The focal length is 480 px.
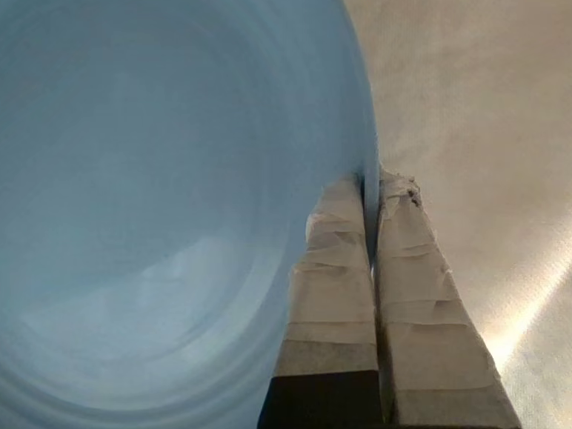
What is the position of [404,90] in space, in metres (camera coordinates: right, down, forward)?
(0.034, -0.035, 0.132)

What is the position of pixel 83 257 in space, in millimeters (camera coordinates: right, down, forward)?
(-81, 17, 198)

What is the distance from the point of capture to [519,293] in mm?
138

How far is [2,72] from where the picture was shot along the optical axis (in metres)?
0.183

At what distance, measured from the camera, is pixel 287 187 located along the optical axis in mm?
159

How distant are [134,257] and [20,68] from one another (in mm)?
81

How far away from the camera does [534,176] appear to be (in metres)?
0.127

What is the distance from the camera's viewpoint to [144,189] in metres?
0.185

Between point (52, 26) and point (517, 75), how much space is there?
0.513 ft

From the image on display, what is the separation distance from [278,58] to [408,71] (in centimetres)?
4.1

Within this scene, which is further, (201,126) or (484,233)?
(201,126)

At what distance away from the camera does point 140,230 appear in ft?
0.619

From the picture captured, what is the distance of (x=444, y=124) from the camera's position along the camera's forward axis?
130mm

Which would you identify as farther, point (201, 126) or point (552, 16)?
point (201, 126)

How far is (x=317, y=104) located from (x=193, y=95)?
0.161 ft

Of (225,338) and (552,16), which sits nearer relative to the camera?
(552,16)

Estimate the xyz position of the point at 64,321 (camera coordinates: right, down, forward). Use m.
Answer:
(-0.090, 0.044, 0.203)

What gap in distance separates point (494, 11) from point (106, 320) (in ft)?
0.585

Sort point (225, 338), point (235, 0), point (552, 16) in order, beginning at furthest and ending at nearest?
point (225, 338)
point (235, 0)
point (552, 16)

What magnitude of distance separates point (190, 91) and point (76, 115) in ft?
0.158

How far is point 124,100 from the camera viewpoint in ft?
0.582

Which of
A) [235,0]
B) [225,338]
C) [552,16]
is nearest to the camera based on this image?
[552,16]

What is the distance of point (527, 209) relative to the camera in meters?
0.130
